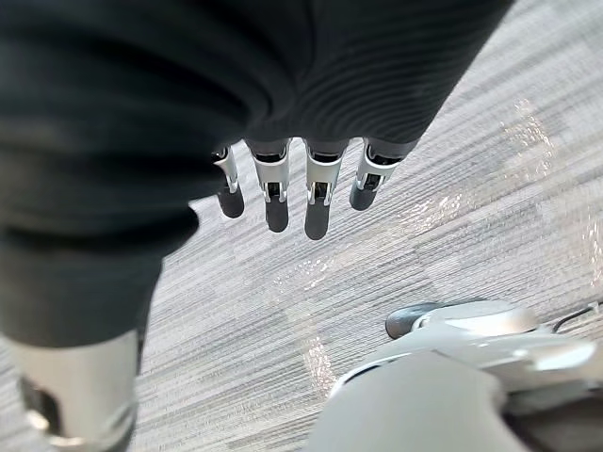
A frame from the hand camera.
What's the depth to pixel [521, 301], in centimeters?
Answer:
46.8 centimeters.
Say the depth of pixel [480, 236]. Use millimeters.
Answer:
503 millimeters.
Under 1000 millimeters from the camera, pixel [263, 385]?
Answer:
Yep.
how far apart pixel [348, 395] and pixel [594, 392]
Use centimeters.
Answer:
8.9 centimeters.
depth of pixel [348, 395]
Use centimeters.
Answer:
13.5 centimeters.
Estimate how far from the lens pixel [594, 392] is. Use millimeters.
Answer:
91 millimeters.
